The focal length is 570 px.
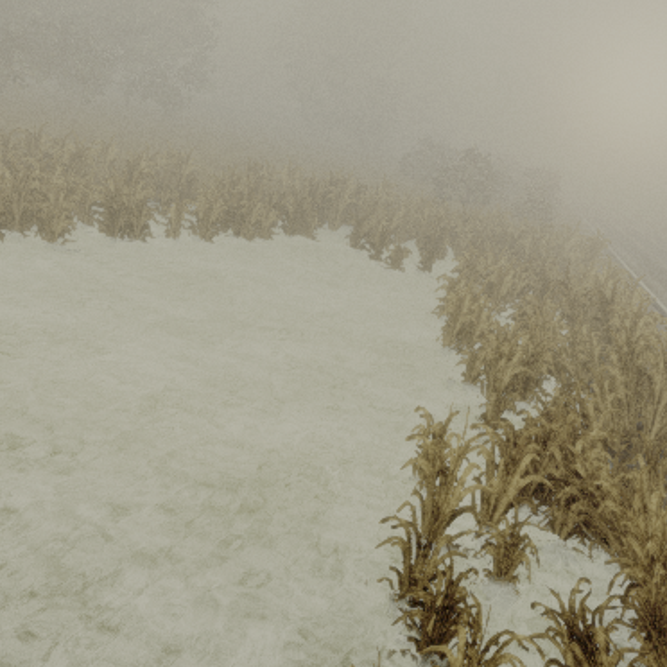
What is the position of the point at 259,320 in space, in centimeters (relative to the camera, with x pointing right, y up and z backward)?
(-155, 37, -1317)

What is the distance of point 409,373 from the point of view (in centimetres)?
1201

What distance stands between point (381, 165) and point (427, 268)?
27611 mm

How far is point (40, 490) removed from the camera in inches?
289

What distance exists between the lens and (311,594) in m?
6.52

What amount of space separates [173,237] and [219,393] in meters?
7.16

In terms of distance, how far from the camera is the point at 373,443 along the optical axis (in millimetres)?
9353

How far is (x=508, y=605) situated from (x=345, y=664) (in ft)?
6.81

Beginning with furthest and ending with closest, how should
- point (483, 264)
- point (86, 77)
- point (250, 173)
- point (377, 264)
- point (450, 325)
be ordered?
point (86, 77), point (250, 173), point (377, 264), point (483, 264), point (450, 325)

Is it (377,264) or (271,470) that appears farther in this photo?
(377,264)

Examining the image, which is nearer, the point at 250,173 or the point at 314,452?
the point at 314,452

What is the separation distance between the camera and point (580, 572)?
7203 millimetres

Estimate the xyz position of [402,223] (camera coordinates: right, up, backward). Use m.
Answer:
(2.48, 3.92, -19.71)

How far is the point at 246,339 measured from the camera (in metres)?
12.1

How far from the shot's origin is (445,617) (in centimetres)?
522

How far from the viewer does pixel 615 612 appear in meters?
6.45

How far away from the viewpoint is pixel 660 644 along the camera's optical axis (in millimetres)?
4727

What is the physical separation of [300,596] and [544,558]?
298 centimetres

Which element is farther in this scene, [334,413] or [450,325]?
[450,325]

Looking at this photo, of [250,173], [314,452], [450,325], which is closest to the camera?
[314,452]

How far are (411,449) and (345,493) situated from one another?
170cm

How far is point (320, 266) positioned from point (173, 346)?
726cm
